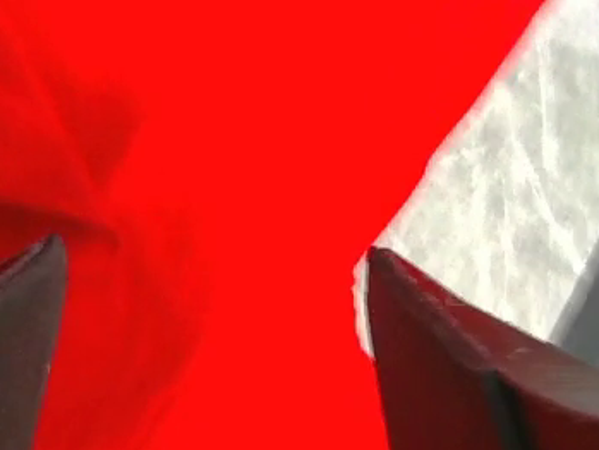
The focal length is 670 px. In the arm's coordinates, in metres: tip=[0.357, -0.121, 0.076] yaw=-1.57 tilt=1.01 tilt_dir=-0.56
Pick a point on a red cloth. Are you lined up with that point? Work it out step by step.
Red cloth: at (172, 16)
Where the gripper would land, going straight down: (92, 226)
Error right in the picture ≈ 0.028 m
Error up in the picture ≈ 0.062 m
Picture right, in the arm's axes = (cos(yaw), sin(yaw)) = (cos(-1.57), sin(-1.57)) = (0.001, -1.000)
Picture up, in the arm's axes = (-sin(yaw), cos(yaw)) = (1.000, 0.001)
Move = error right × picture right + error up × picture up = 0.028 × (0.001, -1.000) + 0.062 × (1.000, 0.001) = (0.062, -0.028) m
New position = tip + move = (0.357, -0.121) + (0.062, -0.028) = (0.419, -0.149) m
Length of the move = √(0.062² + (-0.028)²) = 0.068 m
Lined up (within 0.02 m)? 0.068 ≥ 0.02, so no
